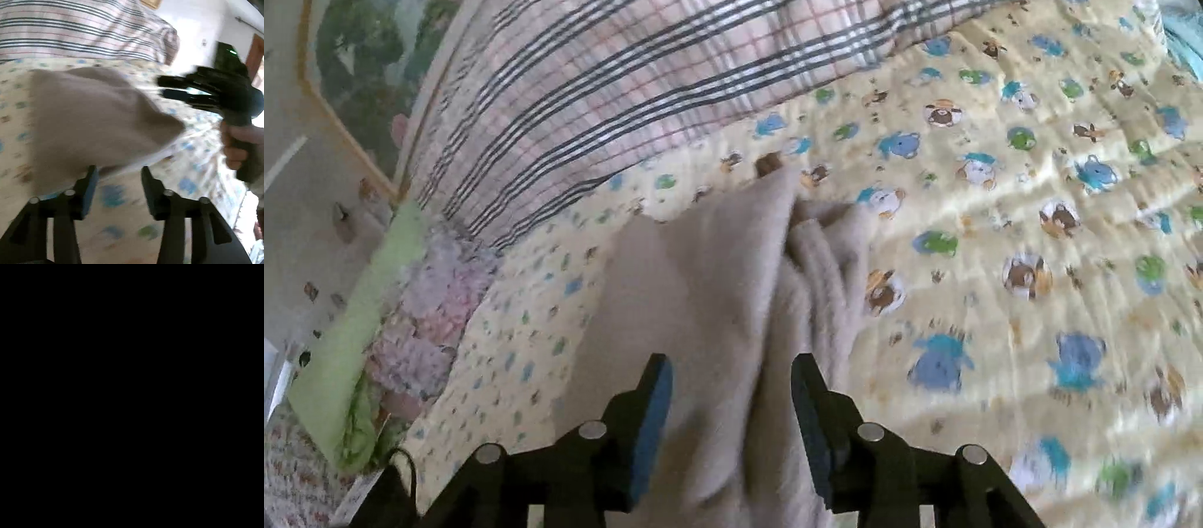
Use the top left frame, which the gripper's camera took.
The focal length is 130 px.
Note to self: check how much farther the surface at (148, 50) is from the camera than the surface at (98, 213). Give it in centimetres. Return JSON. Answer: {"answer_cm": 42.2}
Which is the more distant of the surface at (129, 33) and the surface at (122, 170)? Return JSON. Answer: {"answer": "surface at (129, 33)"}
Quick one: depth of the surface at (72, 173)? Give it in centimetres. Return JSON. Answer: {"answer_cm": 13.8}
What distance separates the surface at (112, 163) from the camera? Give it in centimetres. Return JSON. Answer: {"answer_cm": 15.9}
